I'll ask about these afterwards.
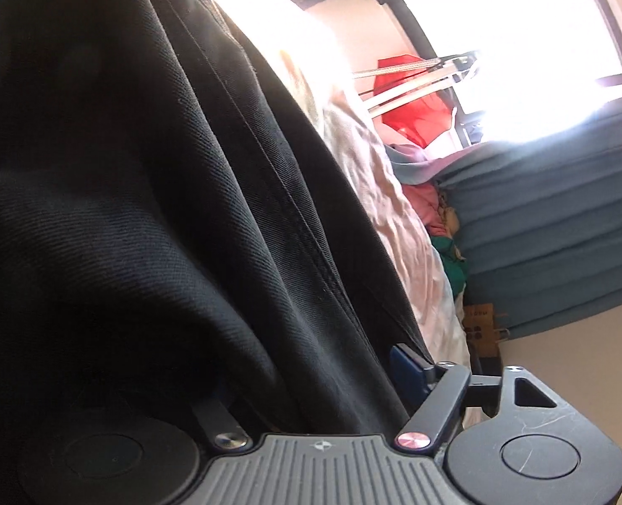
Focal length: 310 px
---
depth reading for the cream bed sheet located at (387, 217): 0.45 meters.
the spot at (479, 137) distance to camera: 1.46 meters.
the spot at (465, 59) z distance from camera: 0.78 meters.
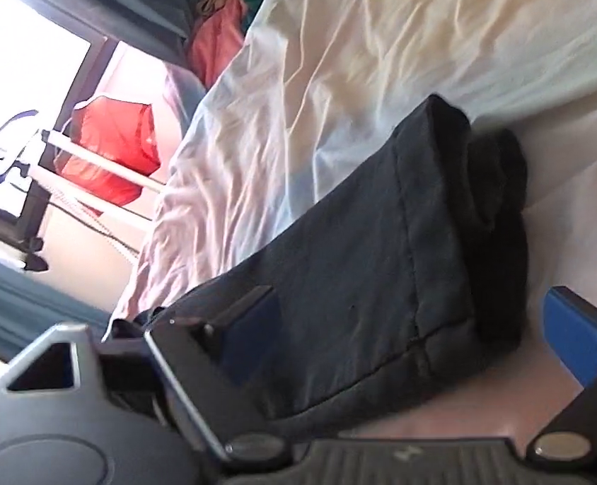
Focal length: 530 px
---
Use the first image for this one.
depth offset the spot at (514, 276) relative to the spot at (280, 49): 1.29 meters.
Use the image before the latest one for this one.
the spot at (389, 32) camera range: 1.25 meters.
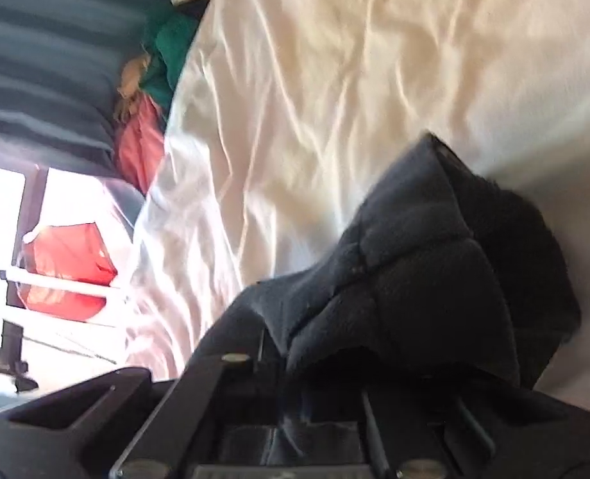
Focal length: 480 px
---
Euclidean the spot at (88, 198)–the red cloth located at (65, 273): 0.27 meters.
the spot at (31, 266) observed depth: 1.27 meters.
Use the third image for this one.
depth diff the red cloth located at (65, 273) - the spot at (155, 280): 0.77 meters.
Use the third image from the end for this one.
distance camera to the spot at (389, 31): 1.25 meters.
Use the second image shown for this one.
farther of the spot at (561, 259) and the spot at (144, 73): The spot at (144, 73).
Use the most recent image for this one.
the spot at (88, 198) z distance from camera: 1.44 meters.
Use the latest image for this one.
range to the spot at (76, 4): 1.33 meters.
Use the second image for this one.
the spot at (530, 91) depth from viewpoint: 0.22 meters.
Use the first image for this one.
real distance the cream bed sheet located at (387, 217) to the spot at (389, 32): 1.36 meters.
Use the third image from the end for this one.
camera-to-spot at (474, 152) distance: 1.19 meters.
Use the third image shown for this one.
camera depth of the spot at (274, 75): 0.38 meters.
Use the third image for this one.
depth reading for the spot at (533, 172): 0.16 meters.
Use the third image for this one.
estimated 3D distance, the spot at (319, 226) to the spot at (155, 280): 0.32 meters.
